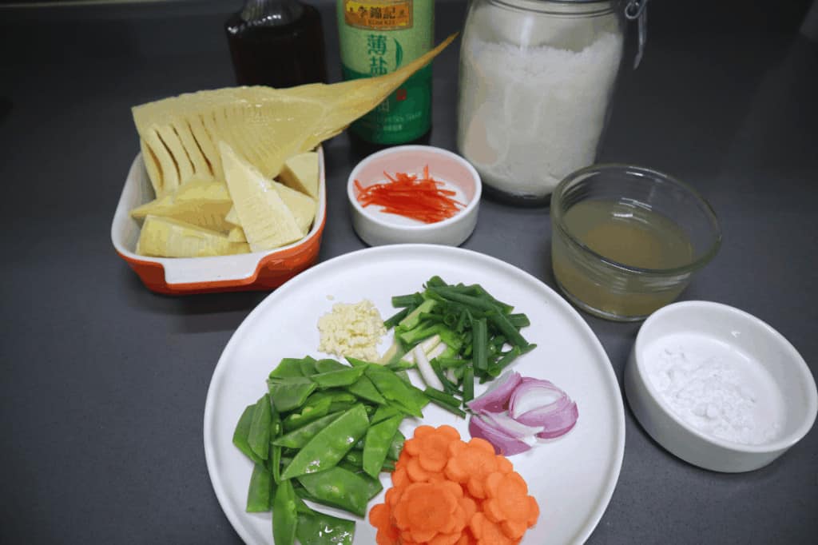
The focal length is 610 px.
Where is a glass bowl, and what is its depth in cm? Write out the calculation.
Pixel: (627, 239)
Endpoints: (552, 247), (720, 229)
Apparent span = sqrt((720 - 552)**2 + (247 - 229)**2) = 169 px
Real span ~ 11.7 cm
Distance = focal length * real span / apparent span = 610 * 11.7 / 169 = 42.2 cm
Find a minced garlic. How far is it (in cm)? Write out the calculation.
Pixel: (351, 331)
Endpoints: (319, 332), (385, 329)
Apparent span = sqrt((385 - 319)**2 + (332 - 329)**2) = 66 px
Real span ~ 4.1 cm
Distance = focal length * real span / apparent span = 610 * 4.1 / 66 = 37.9 cm
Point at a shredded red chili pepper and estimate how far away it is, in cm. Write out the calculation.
Pixel: (411, 197)
Endpoints: (355, 186), (465, 204)
Apparent span = sqrt((465 - 355)**2 + (204 - 186)**2) = 111 px
Real span ~ 8.6 cm
Distance = focal length * real span / apparent span = 610 * 8.6 / 111 = 47.3 cm
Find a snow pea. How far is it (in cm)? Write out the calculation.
Pixel: (330, 443)
Endpoints: (282, 478), (366, 413)
Apparent span = sqrt((366 - 282)**2 + (478 - 413)**2) = 106 px
Real span ~ 5.6 cm
Distance = focal length * real span / apparent span = 610 * 5.6 / 106 = 32.2 cm
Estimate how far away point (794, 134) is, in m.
0.576
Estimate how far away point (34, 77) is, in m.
0.647
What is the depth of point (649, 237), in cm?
42.5
